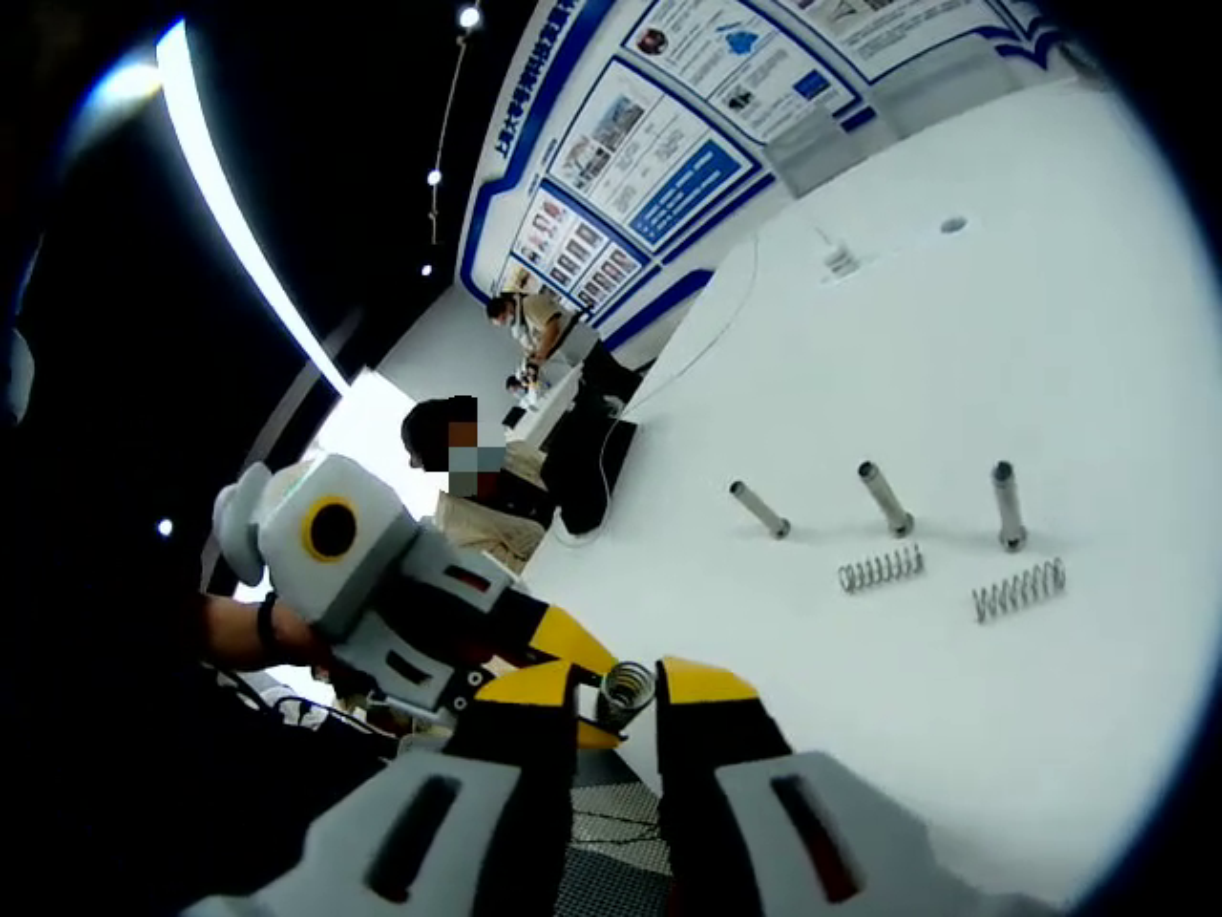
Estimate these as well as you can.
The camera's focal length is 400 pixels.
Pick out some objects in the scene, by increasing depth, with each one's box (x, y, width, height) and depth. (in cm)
1. metal pin: [857, 460, 58, 77], 18.9 cm
2. metal pin: [729, 481, 61, 58], 27.7 cm
3. information poster board: [548, 61, 204, 189], 190.4 cm
4. information poster board: [502, 189, 140, 120], 302.5 cm

